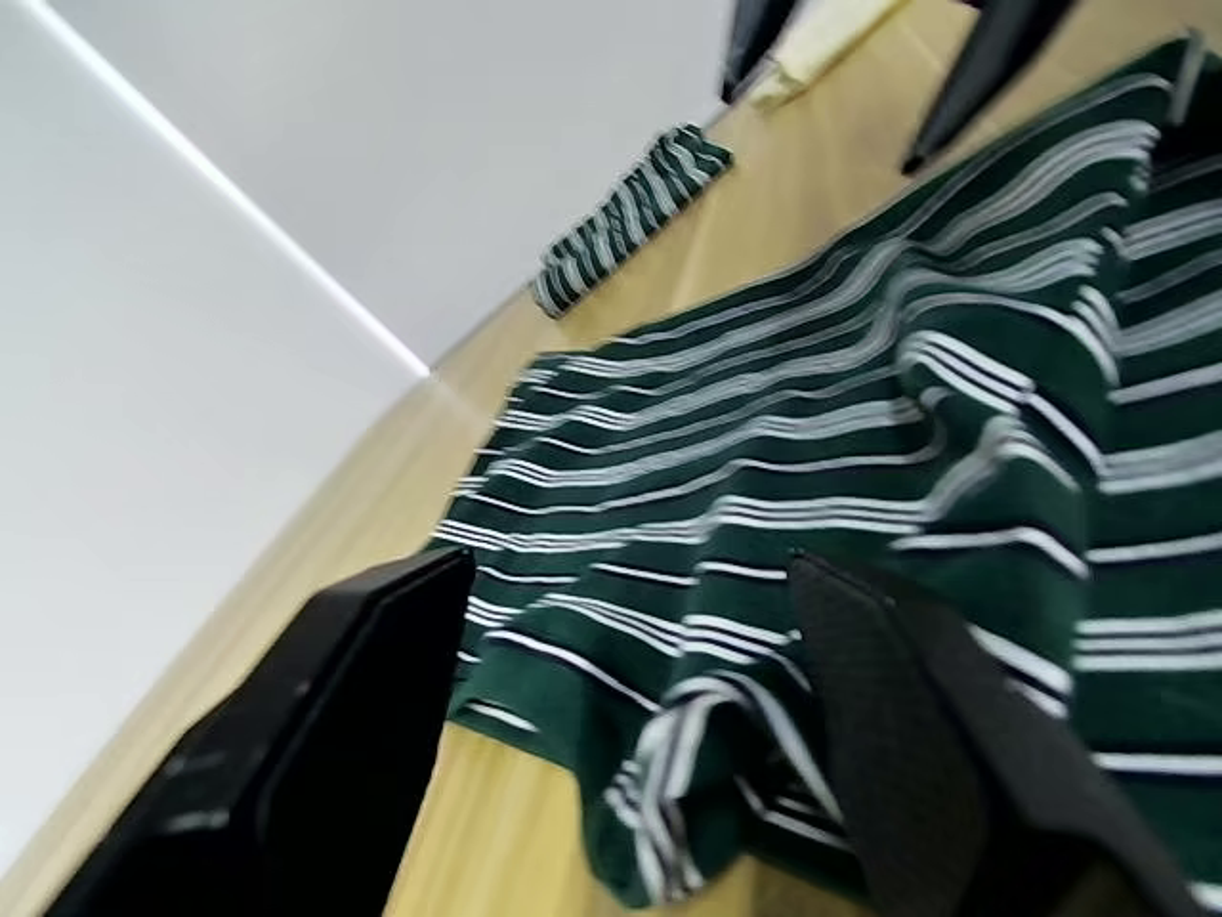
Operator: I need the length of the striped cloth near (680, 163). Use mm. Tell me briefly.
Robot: Probably 210 mm.
